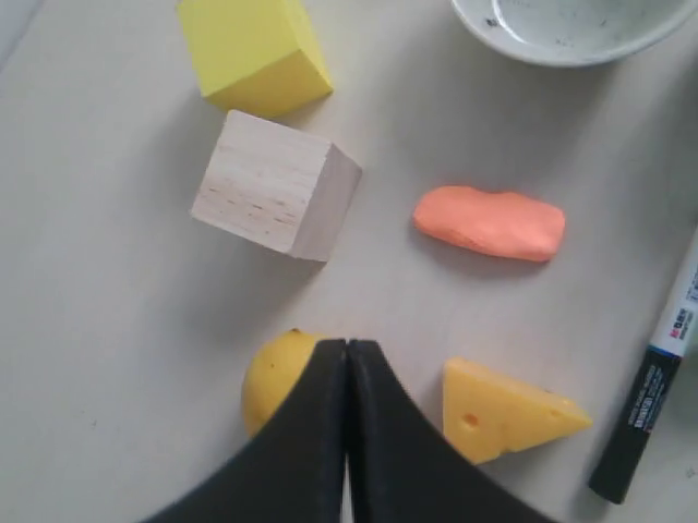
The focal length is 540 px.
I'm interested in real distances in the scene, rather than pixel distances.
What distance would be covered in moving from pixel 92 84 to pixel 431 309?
28.8cm

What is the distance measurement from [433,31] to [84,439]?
1.119 feet

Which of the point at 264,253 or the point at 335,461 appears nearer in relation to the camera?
the point at 335,461

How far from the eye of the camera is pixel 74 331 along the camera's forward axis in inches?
14.44

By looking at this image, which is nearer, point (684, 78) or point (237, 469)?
point (237, 469)

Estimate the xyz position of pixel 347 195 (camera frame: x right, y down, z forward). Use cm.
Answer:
(0.0, -2.5, 31.4)

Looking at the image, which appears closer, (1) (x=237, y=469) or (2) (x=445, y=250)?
(1) (x=237, y=469)

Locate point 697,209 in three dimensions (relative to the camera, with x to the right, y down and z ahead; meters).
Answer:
(0.175, -0.014, 0.272)

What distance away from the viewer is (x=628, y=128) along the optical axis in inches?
11.21

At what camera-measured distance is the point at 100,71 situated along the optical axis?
1.272ft

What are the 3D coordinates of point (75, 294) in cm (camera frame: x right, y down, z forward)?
(-18.5, 3.9, 37.0)

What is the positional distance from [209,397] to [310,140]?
0.17 m

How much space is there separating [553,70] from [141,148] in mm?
266

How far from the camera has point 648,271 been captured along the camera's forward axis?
0.28 m

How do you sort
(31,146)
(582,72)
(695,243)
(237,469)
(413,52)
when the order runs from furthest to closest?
1. (31,146)
2. (413,52)
3. (582,72)
4. (695,243)
5. (237,469)

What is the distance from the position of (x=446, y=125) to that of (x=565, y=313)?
0.12m

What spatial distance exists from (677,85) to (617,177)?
5.5 centimetres

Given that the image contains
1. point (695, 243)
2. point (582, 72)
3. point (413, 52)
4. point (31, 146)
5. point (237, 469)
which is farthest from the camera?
point (31, 146)

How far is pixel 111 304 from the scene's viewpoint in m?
0.36

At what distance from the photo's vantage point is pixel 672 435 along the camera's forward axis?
264 millimetres

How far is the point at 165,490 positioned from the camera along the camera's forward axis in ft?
1.10

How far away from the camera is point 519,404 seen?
251 mm

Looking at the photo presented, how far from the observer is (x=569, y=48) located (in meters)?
0.29
